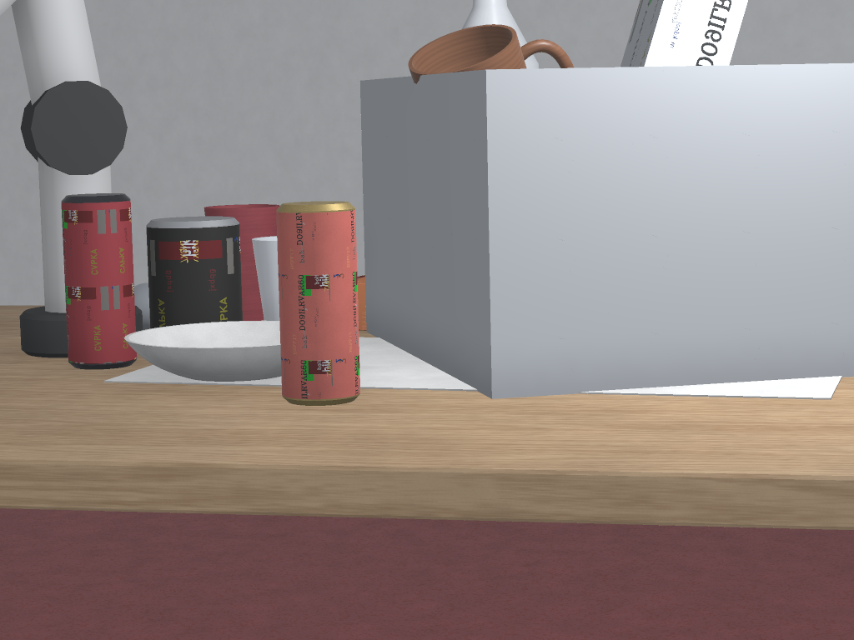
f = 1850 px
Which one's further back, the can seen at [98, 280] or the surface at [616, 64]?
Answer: the surface at [616, 64]
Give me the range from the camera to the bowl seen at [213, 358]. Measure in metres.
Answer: 1.30 meters
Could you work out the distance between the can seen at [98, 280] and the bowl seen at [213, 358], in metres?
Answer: 0.16 meters
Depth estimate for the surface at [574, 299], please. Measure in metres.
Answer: 1.25 meters
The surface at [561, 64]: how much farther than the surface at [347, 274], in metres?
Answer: 0.20 meters
